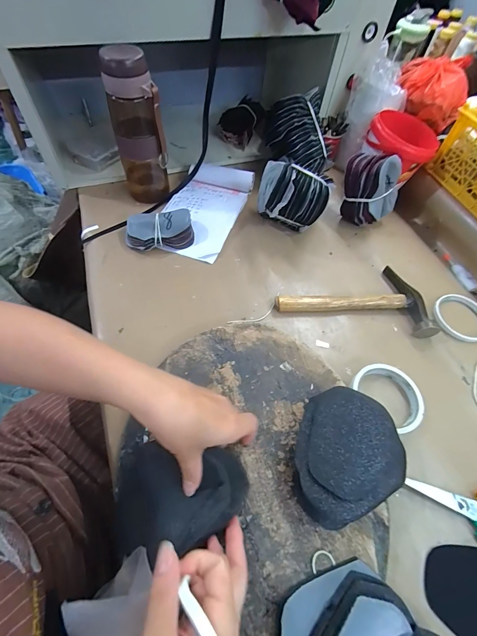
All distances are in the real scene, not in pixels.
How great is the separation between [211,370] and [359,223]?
15.65 inches

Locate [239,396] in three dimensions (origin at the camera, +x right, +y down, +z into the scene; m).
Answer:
(0.001, 0.099, 0.365)

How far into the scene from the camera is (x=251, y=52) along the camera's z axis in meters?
0.680

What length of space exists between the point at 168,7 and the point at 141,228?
303 millimetres

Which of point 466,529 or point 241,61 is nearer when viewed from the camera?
point 466,529

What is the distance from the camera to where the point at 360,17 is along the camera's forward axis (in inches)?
19.33

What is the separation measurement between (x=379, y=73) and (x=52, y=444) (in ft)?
2.677

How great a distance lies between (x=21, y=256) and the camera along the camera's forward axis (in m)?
0.701

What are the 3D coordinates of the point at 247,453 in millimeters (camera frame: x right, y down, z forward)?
(11, 155, 332)

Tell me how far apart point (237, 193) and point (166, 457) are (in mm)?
482

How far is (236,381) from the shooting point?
37.6 cm

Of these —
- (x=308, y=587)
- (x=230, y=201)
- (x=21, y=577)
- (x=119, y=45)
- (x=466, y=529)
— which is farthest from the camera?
(x=230, y=201)

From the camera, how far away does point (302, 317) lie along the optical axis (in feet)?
1.483

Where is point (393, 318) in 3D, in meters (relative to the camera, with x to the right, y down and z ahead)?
(0.245, 0.002, 0.458)

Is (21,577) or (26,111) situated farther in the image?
(26,111)

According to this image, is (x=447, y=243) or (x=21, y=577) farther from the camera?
(x=447, y=243)

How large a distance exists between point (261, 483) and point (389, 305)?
31.8 cm

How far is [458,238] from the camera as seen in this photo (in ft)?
1.759

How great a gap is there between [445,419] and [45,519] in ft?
1.631

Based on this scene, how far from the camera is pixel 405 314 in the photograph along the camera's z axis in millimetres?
463

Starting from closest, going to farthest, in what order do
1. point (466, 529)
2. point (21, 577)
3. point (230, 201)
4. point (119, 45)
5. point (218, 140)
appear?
point (21, 577) → point (466, 529) → point (119, 45) → point (230, 201) → point (218, 140)

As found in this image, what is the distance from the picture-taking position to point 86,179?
1.888 ft

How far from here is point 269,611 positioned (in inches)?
10.38
